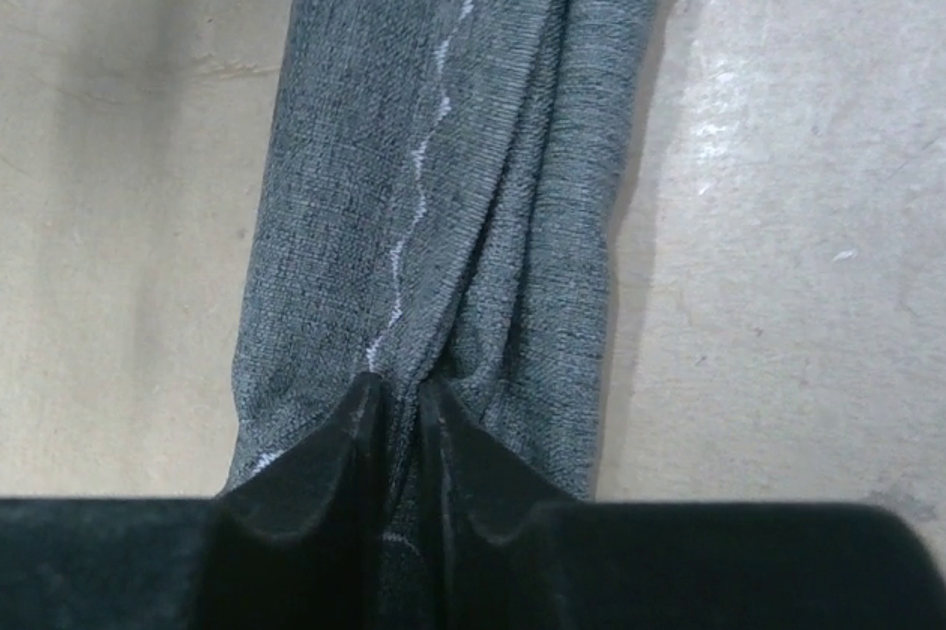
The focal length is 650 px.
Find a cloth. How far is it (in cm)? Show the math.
Position in the image: (463, 53)
Endpoints: (252, 263), (604, 316)
Size in the image = √((604 - 252)² + (316 - 263)²) = 356 px
Real size ≈ 7.8 cm
Distance = focal length × real size / size in the image = 650 × 7.8 / 356 = 14.2 cm
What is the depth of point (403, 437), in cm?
13.2
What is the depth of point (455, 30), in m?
0.14
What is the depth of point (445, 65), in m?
0.14
